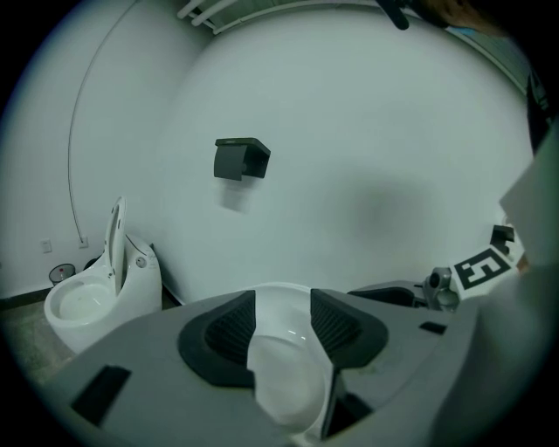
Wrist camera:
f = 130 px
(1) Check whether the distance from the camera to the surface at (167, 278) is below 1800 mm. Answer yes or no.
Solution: yes
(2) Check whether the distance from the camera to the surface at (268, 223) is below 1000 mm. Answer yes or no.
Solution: yes
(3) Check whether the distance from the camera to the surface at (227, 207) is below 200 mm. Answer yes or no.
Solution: no
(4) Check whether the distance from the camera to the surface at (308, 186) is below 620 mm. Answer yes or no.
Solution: yes
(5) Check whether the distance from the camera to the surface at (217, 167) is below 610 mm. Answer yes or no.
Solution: yes
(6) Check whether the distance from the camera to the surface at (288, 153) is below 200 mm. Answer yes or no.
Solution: no
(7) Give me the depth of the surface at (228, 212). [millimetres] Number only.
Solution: 525
